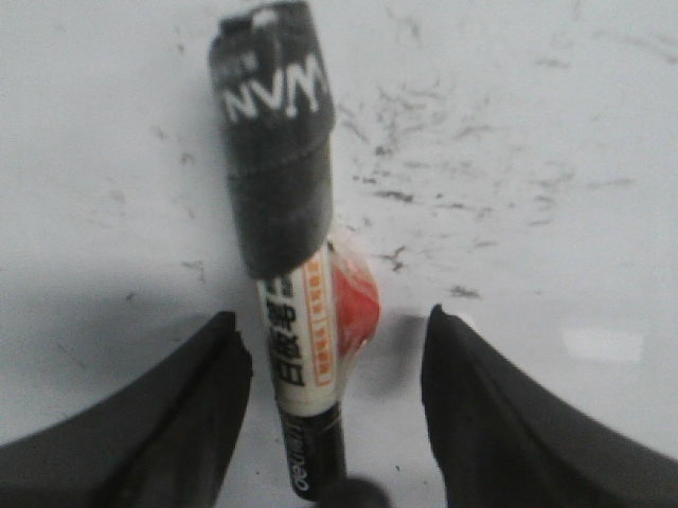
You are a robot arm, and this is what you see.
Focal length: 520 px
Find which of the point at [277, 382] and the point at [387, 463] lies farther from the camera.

Of the point at [277, 382] and the point at [387, 463], the camera is farther from the point at [387, 463].

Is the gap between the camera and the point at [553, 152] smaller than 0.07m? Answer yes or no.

no

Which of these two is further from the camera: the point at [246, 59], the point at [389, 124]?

In terms of distance to the camera, between the point at [246, 59] and the point at [389, 124] the larger belongs to the point at [389, 124].

